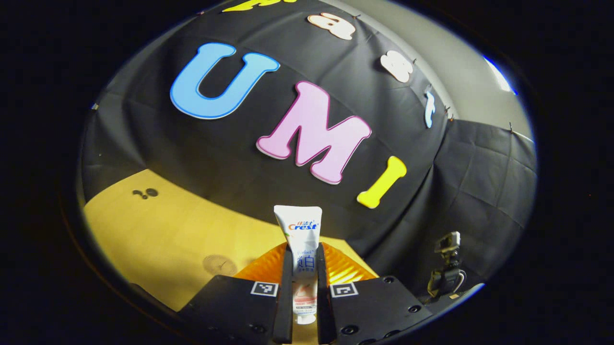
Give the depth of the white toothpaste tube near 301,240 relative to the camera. ~11.3 centimeters
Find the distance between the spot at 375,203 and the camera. ~73.9 centimeters
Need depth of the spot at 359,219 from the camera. ~76.7 centimeters
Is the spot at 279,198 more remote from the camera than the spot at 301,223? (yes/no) yes
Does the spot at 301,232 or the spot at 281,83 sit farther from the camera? the spot at 281,83
